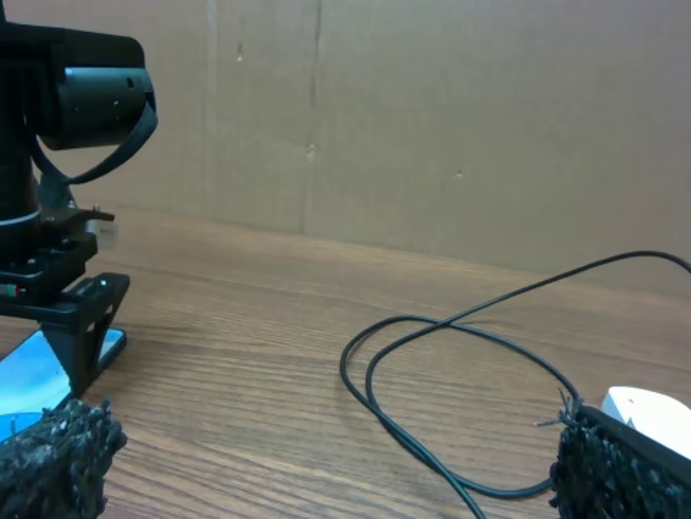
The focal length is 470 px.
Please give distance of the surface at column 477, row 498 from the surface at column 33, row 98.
35.4 centimeters
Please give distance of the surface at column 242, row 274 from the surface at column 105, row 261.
15.8 centimeters
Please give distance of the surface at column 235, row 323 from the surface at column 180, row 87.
33.9 centimeters
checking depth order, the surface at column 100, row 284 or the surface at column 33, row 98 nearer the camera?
the surface at column 33, row 98
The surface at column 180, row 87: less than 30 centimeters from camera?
no
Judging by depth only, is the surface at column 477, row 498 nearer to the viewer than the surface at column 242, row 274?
yes
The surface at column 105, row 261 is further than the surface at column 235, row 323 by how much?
8.5 centimeters
